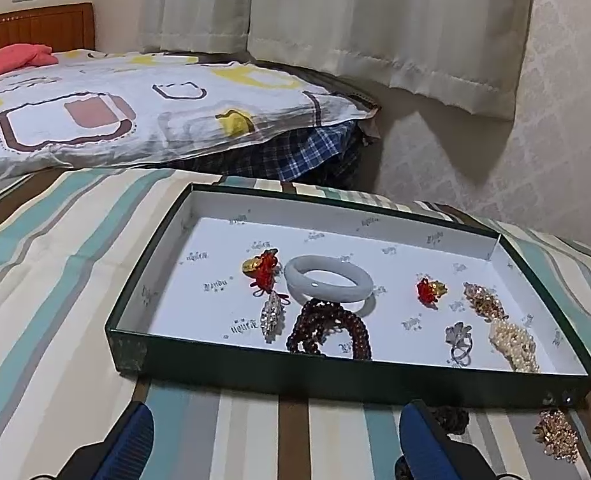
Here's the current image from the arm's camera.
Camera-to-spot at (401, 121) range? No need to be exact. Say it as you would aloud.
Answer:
one hundred four centimetres
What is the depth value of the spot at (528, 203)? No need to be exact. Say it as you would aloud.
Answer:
eighty-six centimetres
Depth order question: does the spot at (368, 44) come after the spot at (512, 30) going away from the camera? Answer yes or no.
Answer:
yes
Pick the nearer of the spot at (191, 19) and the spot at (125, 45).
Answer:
the spot at (191, 19)
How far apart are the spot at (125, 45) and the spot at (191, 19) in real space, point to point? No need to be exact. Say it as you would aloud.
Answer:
one hundred four centimetres
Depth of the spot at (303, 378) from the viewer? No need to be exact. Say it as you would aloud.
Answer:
twenty centimetres
